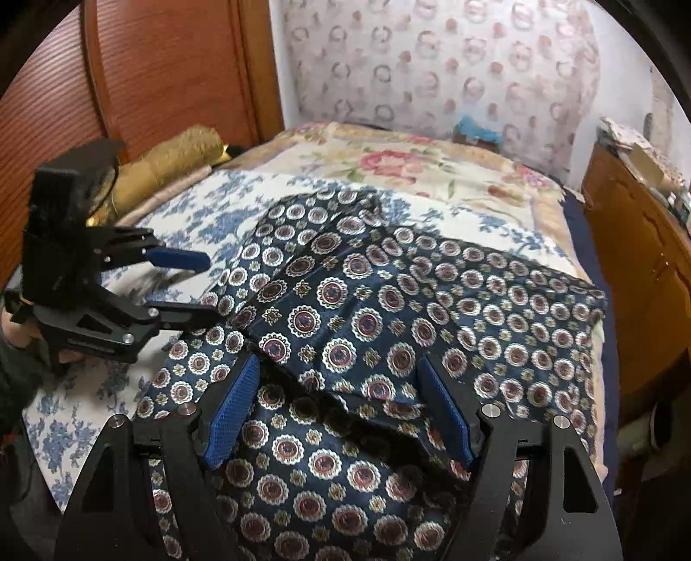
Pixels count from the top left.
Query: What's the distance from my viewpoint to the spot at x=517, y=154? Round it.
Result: Around 53 in
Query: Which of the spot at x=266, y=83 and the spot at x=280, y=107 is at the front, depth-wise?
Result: The spot at x=266, y=83
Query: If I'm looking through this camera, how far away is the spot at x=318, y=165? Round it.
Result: Around 36 in
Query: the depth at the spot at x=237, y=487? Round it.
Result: Around 4 in
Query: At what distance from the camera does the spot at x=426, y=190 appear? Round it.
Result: Around 30 in
